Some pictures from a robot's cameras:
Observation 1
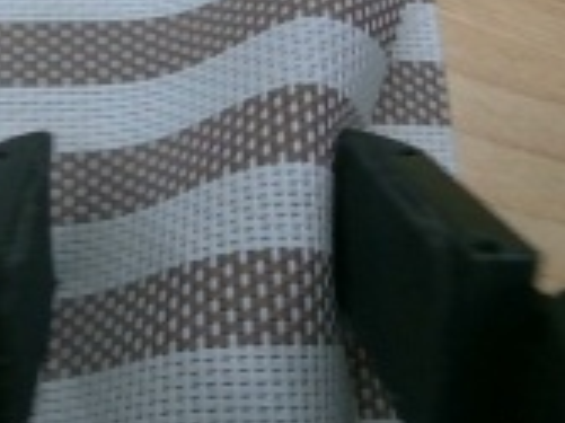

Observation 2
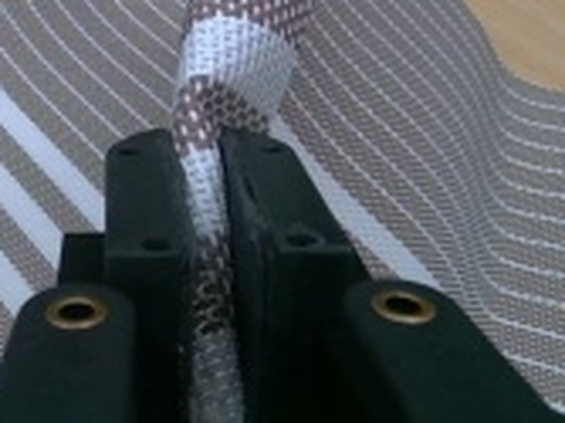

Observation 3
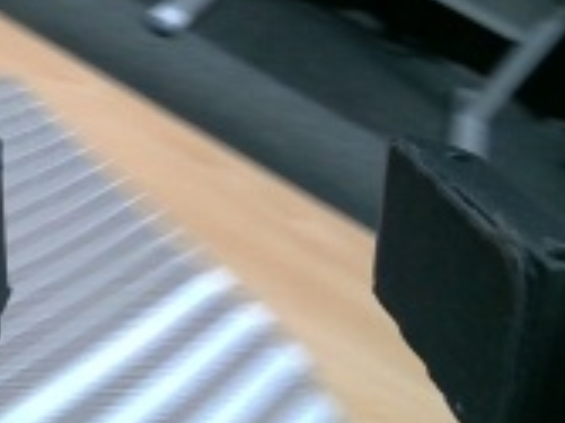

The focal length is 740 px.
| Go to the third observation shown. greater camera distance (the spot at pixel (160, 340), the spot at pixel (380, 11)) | The spot at pixel (380, 11). |
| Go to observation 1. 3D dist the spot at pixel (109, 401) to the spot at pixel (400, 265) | 4 cm. |
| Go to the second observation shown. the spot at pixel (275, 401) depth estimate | 9 cm. |
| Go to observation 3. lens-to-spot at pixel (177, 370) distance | 30 cm. |
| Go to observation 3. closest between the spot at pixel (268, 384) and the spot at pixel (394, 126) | The spot at pixel (268, 384). |
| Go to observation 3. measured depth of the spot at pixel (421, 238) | 9 cm. |
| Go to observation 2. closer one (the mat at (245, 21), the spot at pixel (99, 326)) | The spot at pixel (99, 326). |
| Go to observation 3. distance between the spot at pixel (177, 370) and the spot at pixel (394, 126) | 160 cm. |
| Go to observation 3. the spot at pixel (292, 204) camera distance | 41 cm. |
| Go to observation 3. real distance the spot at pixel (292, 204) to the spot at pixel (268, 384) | 12 cm. |
